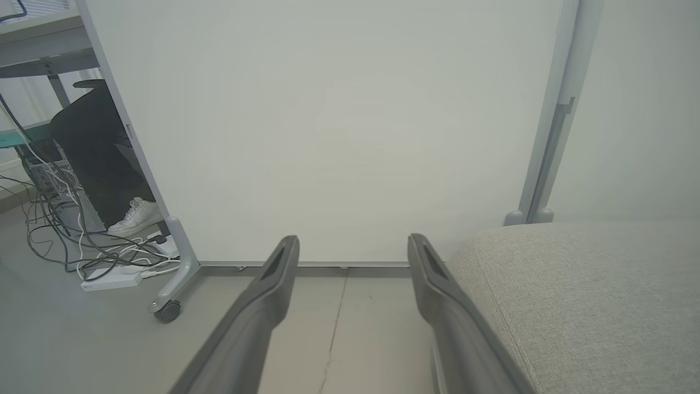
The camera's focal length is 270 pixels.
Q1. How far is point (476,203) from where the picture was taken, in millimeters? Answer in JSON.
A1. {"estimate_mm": 691}

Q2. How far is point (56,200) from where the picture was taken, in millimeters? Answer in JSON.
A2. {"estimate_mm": 1179}

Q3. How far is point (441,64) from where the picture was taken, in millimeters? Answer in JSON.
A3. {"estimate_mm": 545}

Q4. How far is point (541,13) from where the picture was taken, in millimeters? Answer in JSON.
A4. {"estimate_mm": 487}

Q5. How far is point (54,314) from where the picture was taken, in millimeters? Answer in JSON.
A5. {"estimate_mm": 810}

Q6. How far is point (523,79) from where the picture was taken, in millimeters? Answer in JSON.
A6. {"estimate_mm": 545}

